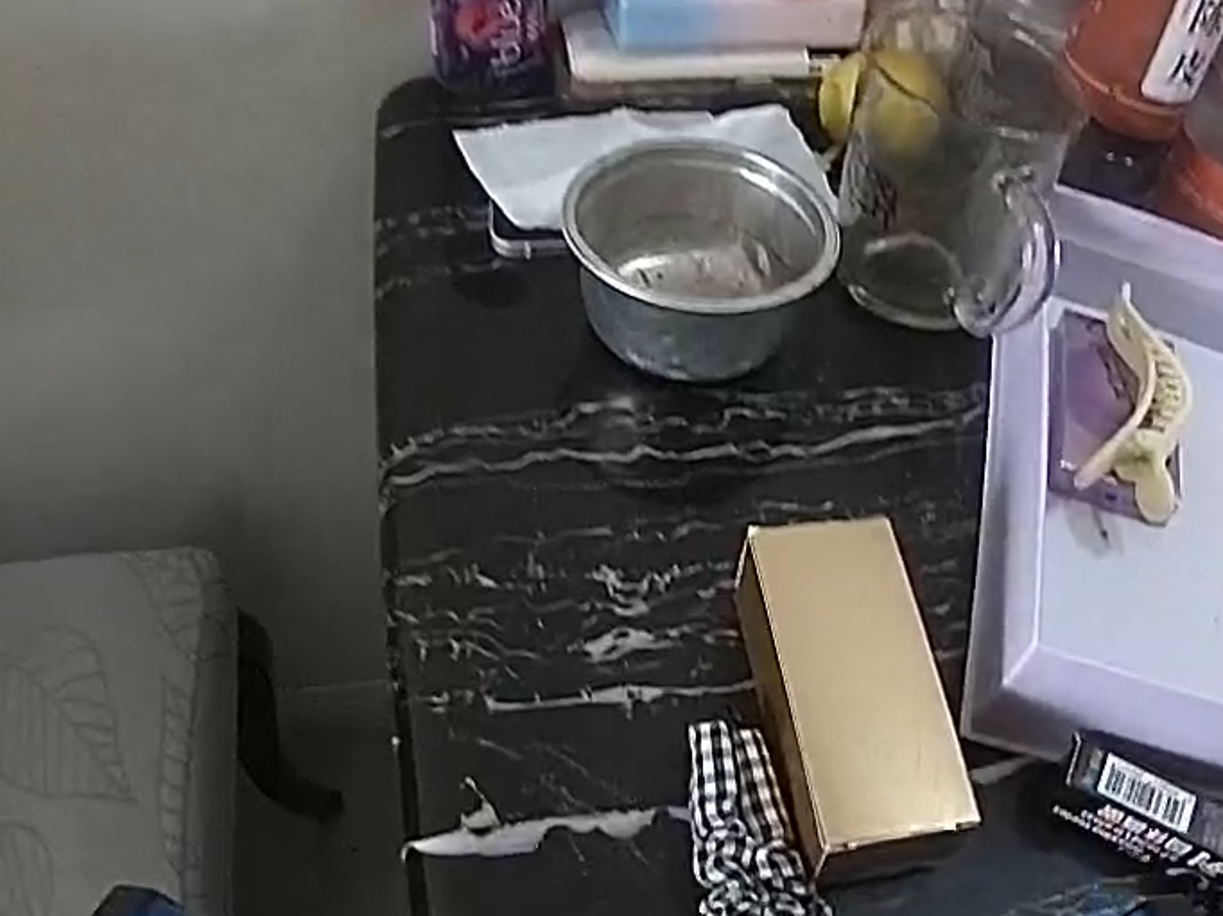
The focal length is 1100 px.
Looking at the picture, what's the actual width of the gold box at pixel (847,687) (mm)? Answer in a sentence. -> Side to side, the width of the gold box at pixel (847,687) is about 50 mm.
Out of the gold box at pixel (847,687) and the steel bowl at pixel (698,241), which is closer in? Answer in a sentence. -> Comparing the gold box at pixel (847,687) and the steel bowl at pixel (698,241), the smaller distance from the camera belongs to the gold box.
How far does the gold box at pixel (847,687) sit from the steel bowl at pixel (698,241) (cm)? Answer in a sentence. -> The gold box at pixel (847,687) lies at a distance from the steel bowl at pixel (698,241) of about 21.2 cm.
